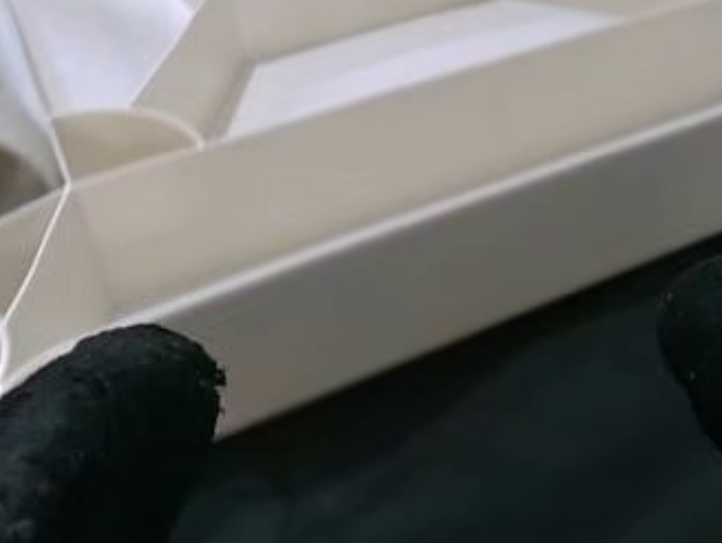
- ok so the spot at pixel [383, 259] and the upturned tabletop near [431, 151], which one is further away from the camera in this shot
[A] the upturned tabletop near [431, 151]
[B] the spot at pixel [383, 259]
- A
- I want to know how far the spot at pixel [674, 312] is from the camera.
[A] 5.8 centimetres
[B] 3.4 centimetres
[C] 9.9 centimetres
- C
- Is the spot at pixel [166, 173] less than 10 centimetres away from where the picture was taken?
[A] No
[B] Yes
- A
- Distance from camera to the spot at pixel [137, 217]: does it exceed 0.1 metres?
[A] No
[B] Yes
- B
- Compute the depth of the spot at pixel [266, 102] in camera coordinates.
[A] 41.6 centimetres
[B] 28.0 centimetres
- B
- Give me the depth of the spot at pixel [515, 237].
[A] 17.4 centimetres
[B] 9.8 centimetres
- A
